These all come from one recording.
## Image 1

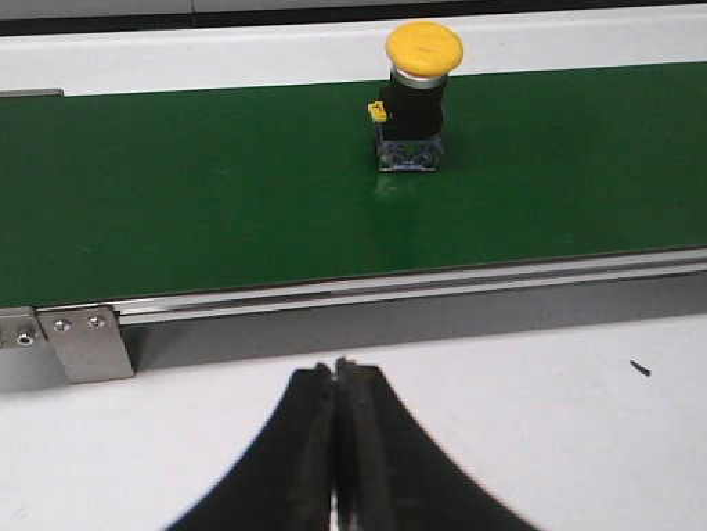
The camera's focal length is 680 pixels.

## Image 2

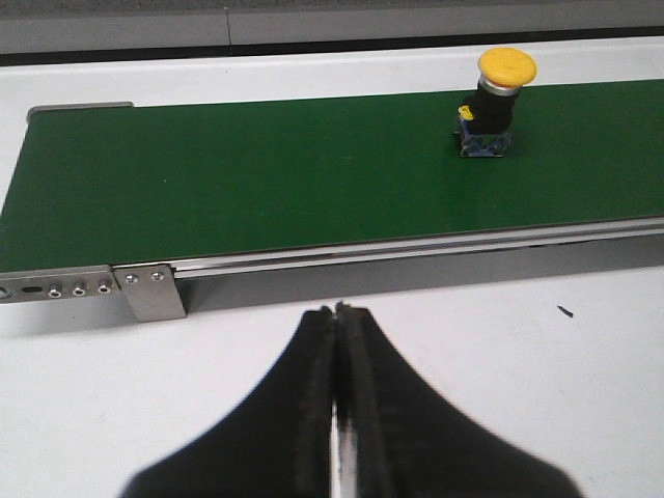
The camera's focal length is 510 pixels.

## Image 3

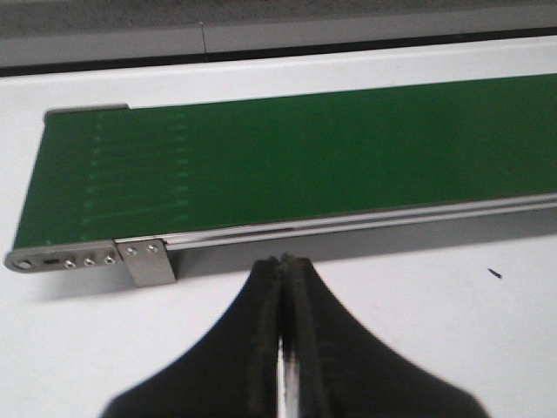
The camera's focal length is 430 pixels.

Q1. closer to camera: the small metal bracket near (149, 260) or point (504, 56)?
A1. The small metal bracket near (149, 260).

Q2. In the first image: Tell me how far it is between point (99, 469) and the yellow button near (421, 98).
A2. 24.6cm.

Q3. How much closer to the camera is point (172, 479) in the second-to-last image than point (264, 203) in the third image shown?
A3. 29.2cm.

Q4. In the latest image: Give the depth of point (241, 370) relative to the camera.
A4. 6.6cm.

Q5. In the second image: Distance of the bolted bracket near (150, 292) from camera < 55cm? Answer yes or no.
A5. Yes.

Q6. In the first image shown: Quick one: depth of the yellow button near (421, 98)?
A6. 34.4cm.

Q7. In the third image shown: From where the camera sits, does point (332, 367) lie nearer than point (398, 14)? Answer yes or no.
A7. Yes.

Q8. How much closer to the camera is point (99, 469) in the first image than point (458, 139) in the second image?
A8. 6.3cm.

